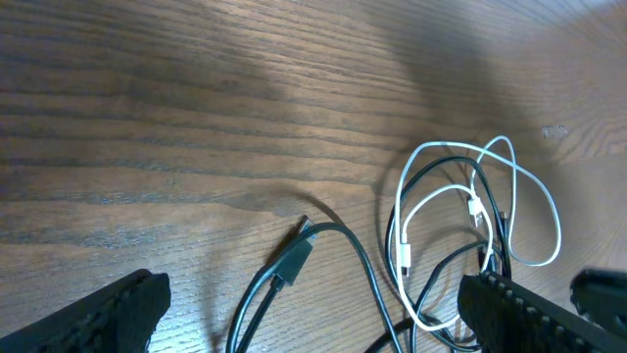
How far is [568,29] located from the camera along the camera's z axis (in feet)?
1.62

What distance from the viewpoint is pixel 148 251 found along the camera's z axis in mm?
150

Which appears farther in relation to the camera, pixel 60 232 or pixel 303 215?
pixel 303 215

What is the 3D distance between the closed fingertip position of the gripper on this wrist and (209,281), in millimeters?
91

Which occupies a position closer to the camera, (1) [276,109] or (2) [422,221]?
(1) [276,109]

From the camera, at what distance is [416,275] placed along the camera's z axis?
0.26 metres

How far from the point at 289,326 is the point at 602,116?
2.208 ft

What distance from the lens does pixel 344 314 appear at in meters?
0.21

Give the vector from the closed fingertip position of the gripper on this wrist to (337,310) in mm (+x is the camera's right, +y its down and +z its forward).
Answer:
(15, 55, 115)

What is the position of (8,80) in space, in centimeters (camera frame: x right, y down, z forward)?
(-12.3, -3.8, 12.6)

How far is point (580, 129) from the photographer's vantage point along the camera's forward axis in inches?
19.46

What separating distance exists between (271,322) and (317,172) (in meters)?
0.09

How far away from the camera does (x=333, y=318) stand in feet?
0.68

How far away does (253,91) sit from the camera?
185 millimetres

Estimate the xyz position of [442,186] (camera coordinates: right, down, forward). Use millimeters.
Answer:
(113, 9, 283)

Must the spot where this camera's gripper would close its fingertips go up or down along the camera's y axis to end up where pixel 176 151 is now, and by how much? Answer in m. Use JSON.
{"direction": "up", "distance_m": 0.046}

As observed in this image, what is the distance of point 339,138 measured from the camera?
22.0cm

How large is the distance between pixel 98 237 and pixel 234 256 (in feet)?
0.21

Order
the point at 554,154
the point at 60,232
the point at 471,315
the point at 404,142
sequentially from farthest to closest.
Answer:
1. the point at 554,154
2. the point at 404,142
3. the point at 60,232
4. the point at 471,315

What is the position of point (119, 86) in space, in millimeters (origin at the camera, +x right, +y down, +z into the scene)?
(-92, -42, 147)

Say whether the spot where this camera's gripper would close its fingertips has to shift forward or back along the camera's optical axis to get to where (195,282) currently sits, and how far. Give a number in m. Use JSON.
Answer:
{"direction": "forward", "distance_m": 0.066}

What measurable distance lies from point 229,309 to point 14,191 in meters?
0.11

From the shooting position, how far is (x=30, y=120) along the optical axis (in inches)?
5.08

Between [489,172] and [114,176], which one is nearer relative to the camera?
[114,176]

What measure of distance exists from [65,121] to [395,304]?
0.23 m

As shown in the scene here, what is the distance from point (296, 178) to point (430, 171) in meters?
0.14

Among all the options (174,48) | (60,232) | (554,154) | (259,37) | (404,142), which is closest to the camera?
(60,232)
